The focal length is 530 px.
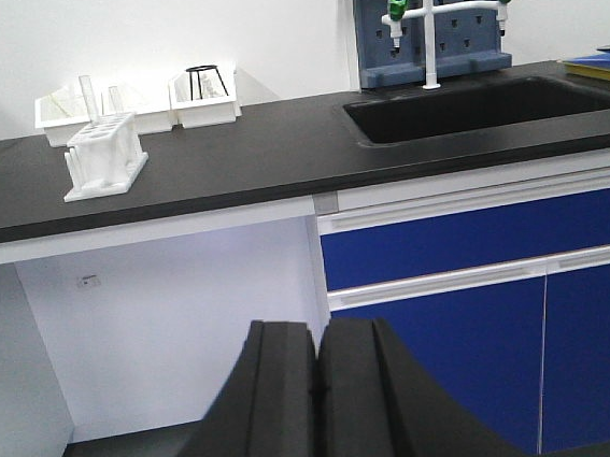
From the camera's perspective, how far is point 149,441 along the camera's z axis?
142.2 centimetres

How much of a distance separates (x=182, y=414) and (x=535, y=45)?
1.454 meters

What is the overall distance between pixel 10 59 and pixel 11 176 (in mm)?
516

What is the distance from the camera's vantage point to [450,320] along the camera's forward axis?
974 millimetres

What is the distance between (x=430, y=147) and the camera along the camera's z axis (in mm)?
903

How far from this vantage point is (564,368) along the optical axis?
104.0 centimetres

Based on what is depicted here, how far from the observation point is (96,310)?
1.313 m

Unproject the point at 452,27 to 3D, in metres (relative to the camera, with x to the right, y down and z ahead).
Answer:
(0.409, -0.559, 1.471)

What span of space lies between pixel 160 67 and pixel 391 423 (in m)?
1.523

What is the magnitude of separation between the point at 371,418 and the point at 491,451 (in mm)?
19

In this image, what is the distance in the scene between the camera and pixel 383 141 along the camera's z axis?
1377mm

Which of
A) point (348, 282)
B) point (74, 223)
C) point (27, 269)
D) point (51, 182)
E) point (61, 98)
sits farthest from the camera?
point (61, 98)

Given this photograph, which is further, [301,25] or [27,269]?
[301,25]

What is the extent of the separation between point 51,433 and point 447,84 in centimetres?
131.9

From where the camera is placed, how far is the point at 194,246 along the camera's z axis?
1.278 meters

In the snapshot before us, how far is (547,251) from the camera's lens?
0.942 m

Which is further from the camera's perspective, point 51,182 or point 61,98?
point 61,98

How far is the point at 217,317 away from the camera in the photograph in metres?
1.354

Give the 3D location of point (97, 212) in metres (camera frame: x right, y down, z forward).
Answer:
(-0.317, -0.025, 0.828)

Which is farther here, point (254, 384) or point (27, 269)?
point (27, 269)

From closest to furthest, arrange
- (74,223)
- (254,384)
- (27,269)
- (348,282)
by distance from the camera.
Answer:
1. (254,384)
2. (74,223)
3. (348,282)
4. (27,269)

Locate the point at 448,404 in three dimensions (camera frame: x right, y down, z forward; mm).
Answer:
(23, 28, 85)

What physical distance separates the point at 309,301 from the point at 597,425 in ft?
2.227
